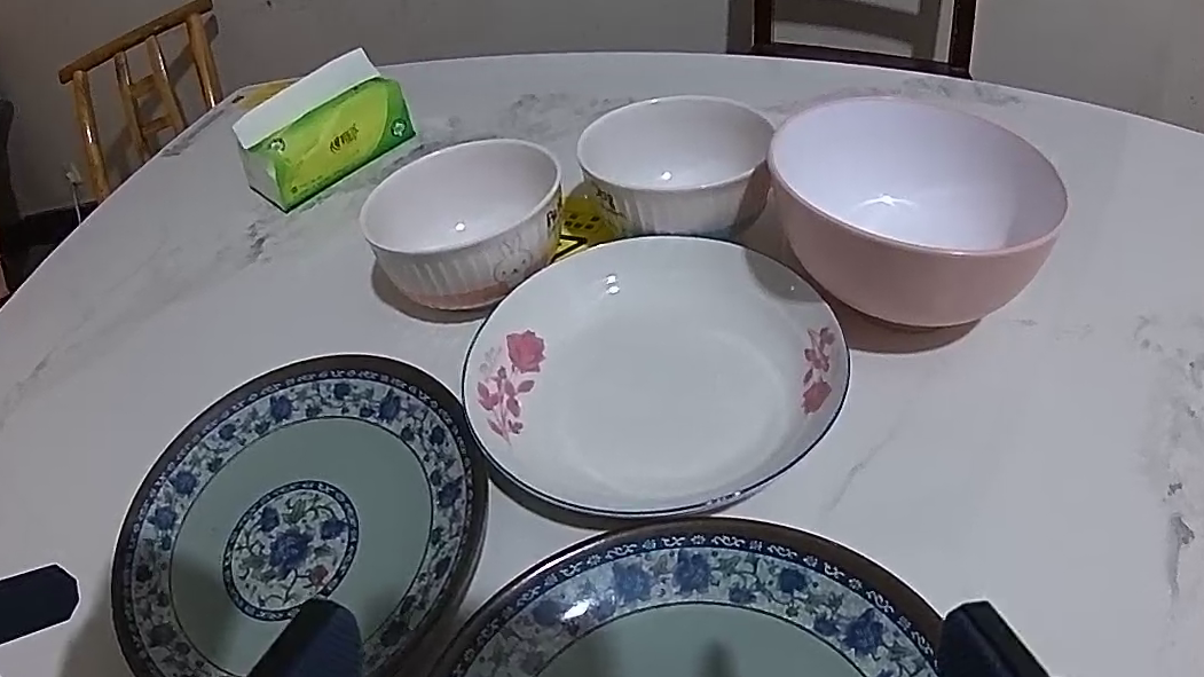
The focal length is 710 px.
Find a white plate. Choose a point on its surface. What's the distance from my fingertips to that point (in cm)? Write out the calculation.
Where the fingertips would meet: at (652, 590), depth ≈ 12.9 cm
White plate: at (668, 371), depth ≈ 33.8 cm
Forward = object depth − fingertip depth = 33.8 − 12.9 = 20.9 cm
Right of the fingertips ≈ 0.9 cm
Down from the fingertips ≈ -4.8 cm
Distance = √(forward² + right² + down²) = √(20.9² + 0.9² + (-4.8)²) = 21.5 cm
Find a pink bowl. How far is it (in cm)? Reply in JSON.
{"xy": [917, 211], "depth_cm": 37.9}
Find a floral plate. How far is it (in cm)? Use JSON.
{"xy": [337, 474], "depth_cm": 30.7}
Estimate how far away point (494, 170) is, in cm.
40.0
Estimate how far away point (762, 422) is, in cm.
30.7
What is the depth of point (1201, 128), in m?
0.955
